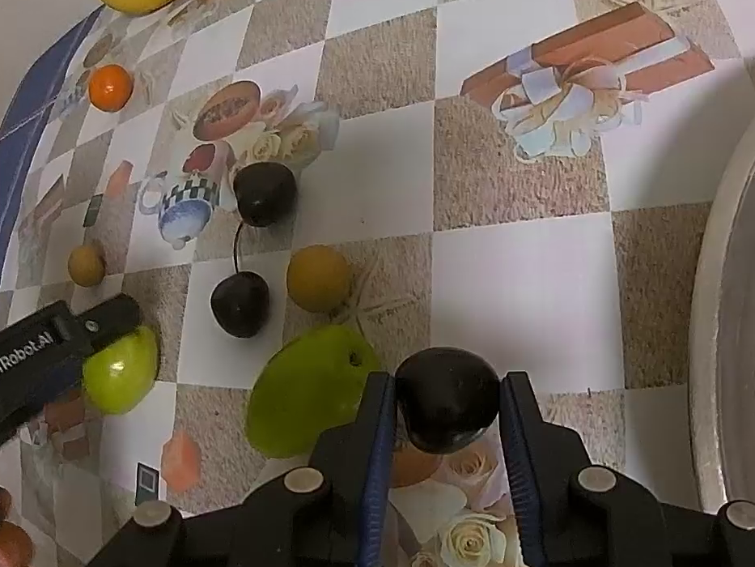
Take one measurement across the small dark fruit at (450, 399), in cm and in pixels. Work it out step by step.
Real size ≈ 2.6 cm
Opposite edges: (434, 347), (464, 444)
Apparent size = sqrt((464 - 434)^2 + (444 - 347)^2) = 102 px
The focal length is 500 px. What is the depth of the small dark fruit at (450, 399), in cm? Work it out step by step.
Depth = focal length * real size / apparent size = 500 * 2.6 / 102 = 12.7 cm
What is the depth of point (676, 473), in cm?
13.1
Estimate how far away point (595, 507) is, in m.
0.068
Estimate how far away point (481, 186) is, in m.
0.186
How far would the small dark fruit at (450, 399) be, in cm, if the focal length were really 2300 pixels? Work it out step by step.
Depth = focal length * real size / apparent size = 2300 * 2.6 / 102 = 58.6 cm
